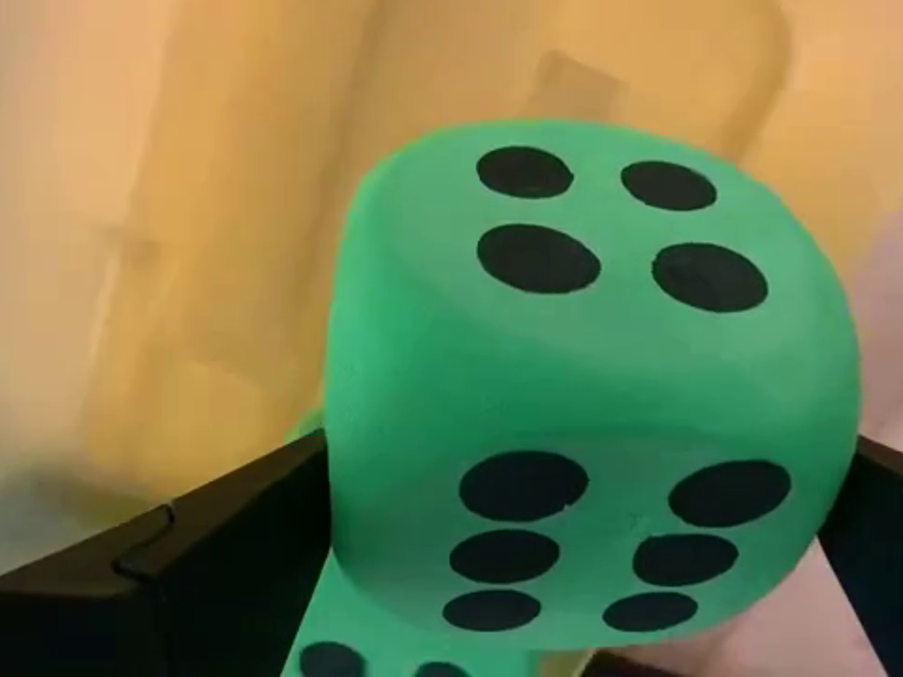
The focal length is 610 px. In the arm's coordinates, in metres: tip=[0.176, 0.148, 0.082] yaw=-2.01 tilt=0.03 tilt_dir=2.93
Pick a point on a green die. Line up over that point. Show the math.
Green die: pixel (587, 377)
Spot straight below the gripper: (571, 450)
Gap right in the image ≈ -0.002 m
Gap up in the image ≈ 0.027 m
Image right, in the arm's axes = (cos(yaw), sin(yaw)) = (cos(-2.01), sin(-2.01)) = (-0.425, -0.905)
Image up, in the arm's axes = (-sin(yaw), cos(yaw)) = (0.905, -0.425)
Move = gap right · image right + gap up · image up = -0.002 · (-0.425, -0.905) + 0.027 · (0.905, -0.425) = (0.025, -0.010) m
Goal = tip + move = (0.176, 0.148) + (0.025, -0.010) = (0.201, 0.138) m
Distance to move = √(0.025² + (-0.010)²) = 0.027 m
Already lined up (within 0.02 m)? 0.027 ≥ 0.02, so no
